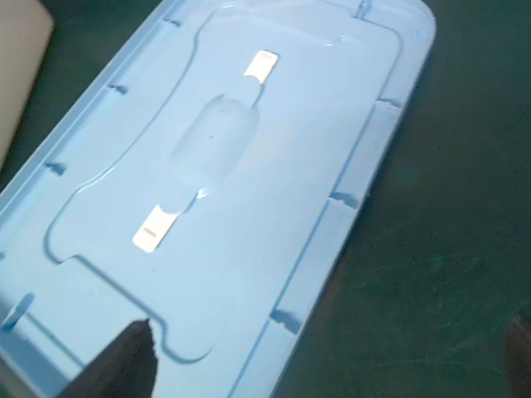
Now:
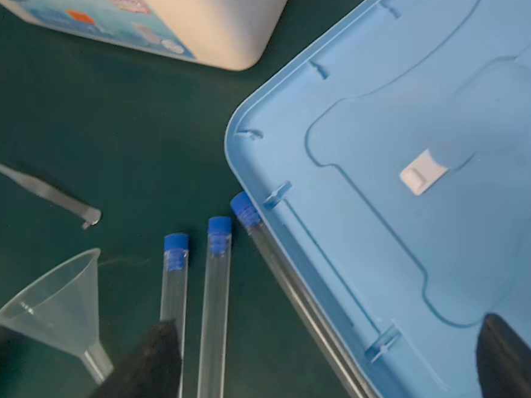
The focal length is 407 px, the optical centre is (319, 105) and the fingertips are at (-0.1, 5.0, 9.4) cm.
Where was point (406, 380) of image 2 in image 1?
out of view
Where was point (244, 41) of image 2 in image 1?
out of view
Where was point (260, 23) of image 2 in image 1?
out of view
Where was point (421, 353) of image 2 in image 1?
out of view
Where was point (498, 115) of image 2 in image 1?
[215, 149]
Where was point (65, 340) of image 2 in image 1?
out of view
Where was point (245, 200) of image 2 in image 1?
out of view
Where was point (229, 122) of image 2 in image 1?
out of view
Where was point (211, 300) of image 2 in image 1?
out of view
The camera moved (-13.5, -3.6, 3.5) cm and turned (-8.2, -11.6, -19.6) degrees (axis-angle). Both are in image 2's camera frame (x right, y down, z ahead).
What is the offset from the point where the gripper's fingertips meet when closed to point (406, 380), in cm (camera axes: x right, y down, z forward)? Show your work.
Same point in image 1: out of view, so can't triangulate
Depth: about 22.0 cm
Right of the camera: about 4.7 cm
Down from the camera: about 14.0 cm
Offset = (right, down, depth) - fingertips = (4.7, 14.0, 22.0) - (-0.1, 5.0, 9.4) = (4.8, 9.0, 12.6) cm
Would the fingertips close on that exact spot? no
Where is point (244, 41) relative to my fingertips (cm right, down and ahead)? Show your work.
Same point in image 1: out of view, so can't triangulate
Depth: about 30.5 cm
Right of the camera: about -5.6 cm
Down from the camera: about -4.5 cm
Offset = (right, down, depth) - fingertips = (-5.6, -4.5, 30.5) - (-0.1, 5.0, 9.4) = (-5.5, -9.5, 21.1) cm
Would the fingertips close on that exact spot? no
